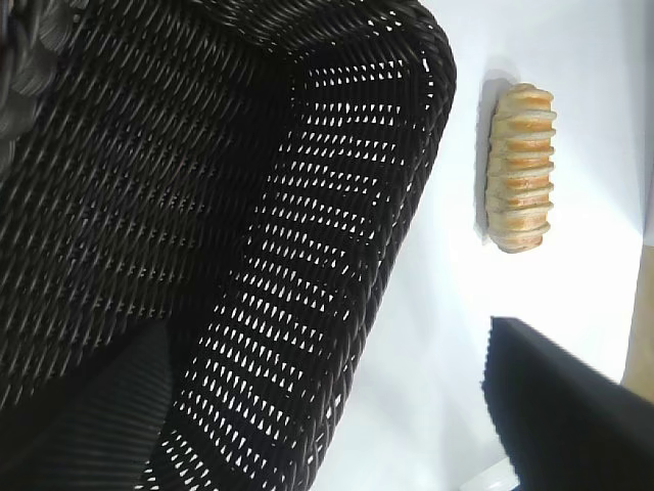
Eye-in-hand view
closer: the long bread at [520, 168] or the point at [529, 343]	The point at [529, 343].
